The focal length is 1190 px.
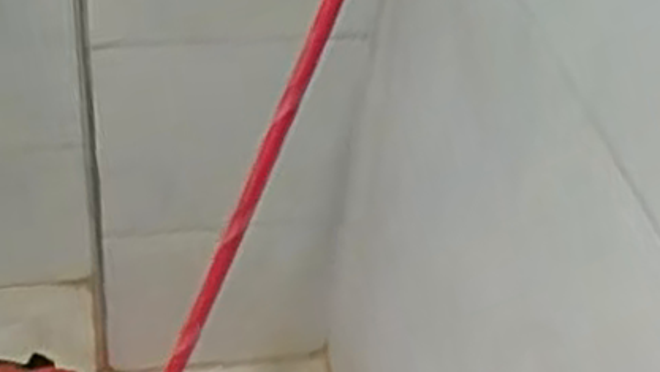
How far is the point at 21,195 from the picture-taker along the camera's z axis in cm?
181.2

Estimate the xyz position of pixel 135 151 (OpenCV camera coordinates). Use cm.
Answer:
(-25.4, -4.5, 157.3)

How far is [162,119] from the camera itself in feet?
5.086

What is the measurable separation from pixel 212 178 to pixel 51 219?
0.359 m

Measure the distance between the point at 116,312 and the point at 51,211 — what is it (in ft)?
0.753

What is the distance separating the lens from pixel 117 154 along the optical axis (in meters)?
1.574

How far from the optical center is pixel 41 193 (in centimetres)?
180.9

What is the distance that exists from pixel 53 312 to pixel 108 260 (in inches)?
10.83

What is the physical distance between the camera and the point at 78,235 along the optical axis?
1839 mm

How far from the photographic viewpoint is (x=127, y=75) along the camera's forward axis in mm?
1506

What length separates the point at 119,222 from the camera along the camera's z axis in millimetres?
1612

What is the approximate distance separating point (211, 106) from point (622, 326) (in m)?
0.606

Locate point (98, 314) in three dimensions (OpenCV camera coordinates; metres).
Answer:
(-0.328, 0.183, 1.706)

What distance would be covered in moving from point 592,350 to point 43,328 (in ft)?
3.034

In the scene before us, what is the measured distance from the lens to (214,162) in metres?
1.581

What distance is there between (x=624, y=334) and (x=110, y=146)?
71.1cm

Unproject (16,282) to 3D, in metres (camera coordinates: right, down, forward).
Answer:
(-0.481, 0.149, 1.850)

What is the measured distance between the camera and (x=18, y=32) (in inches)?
66.62
